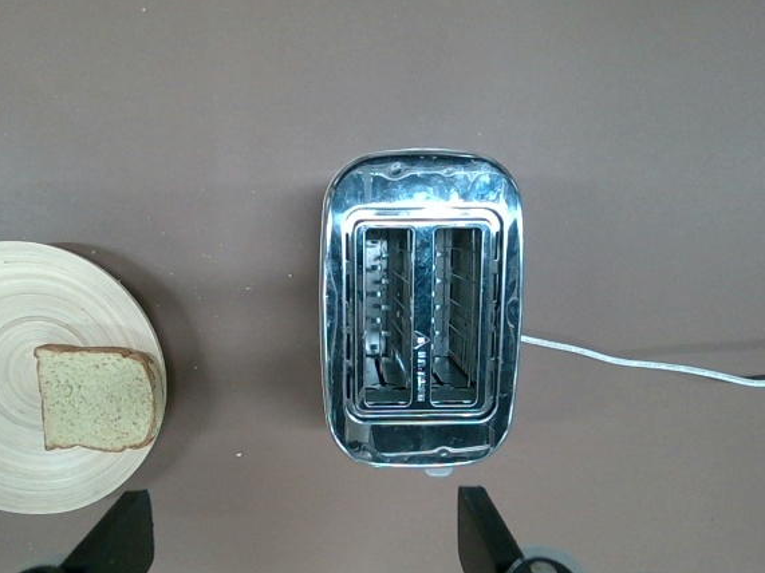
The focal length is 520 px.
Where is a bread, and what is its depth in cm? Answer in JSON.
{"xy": [102, 392], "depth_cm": 54.5}
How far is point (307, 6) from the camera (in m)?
0.532
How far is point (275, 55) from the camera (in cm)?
53.9
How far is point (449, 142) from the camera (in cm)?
55.2
